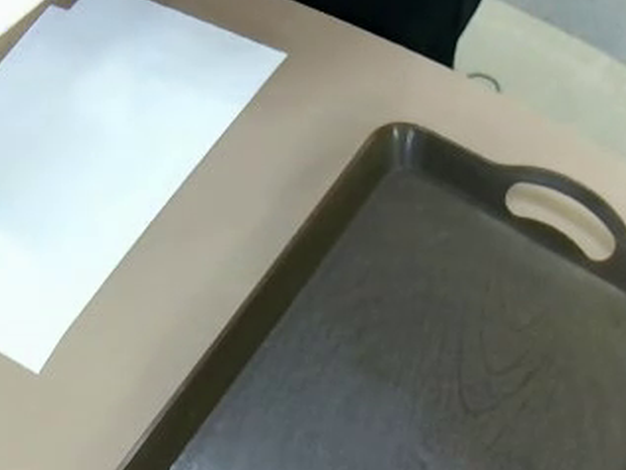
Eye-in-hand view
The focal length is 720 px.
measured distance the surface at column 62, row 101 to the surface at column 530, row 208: 0.378 m
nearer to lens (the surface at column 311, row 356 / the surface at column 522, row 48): The surface at column 311, row 356
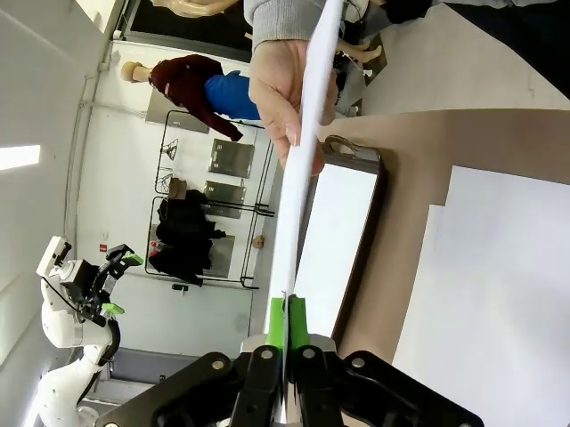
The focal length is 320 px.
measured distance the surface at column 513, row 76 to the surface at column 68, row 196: 4.255 m
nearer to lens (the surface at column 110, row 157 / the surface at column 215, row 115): The surface at column 215, row 115
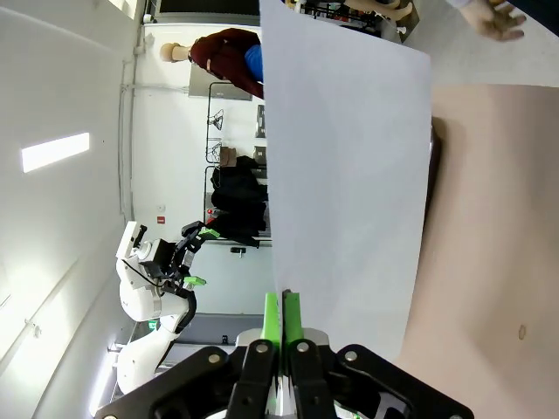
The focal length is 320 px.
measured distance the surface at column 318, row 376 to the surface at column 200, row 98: 4.113 m
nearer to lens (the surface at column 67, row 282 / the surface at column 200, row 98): The surface at column 67, row 282
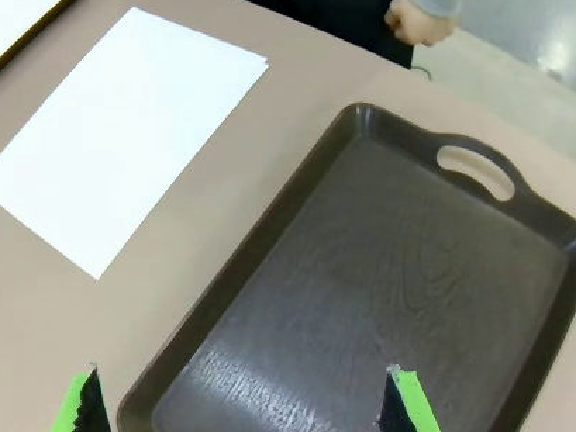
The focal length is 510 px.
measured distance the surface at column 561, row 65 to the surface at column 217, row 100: 1.643 m
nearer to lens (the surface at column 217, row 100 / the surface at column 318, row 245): The surface at column 318, row 245
